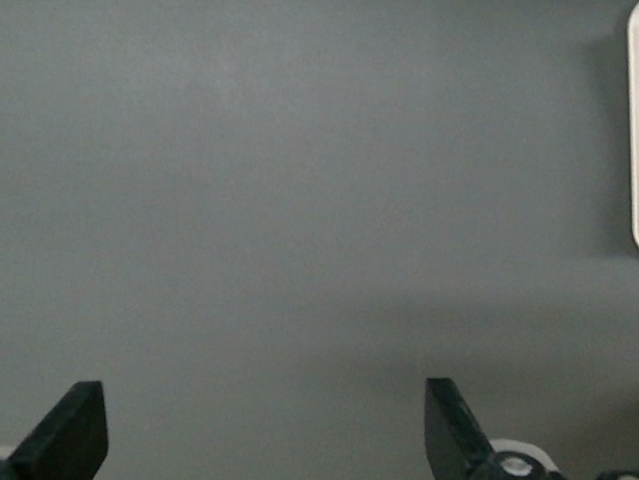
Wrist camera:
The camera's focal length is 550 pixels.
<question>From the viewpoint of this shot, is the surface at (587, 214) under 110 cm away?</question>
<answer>Yep</answer>
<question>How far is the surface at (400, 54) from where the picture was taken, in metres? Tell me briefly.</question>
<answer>From the viewpoint of this photo, the surface at (400, 54) is 0.546 m away.</answer>
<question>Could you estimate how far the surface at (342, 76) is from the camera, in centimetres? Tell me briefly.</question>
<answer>From the lens, the surface at (342, 76) is about 55.1 cm away.</answer>
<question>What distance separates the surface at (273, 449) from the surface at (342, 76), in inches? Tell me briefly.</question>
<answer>The distance separating the surface at (273, 449) and the surface at (342, 76) is roughly 16.1 in.</answer>
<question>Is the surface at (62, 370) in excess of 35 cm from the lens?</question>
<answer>Yep</answer>
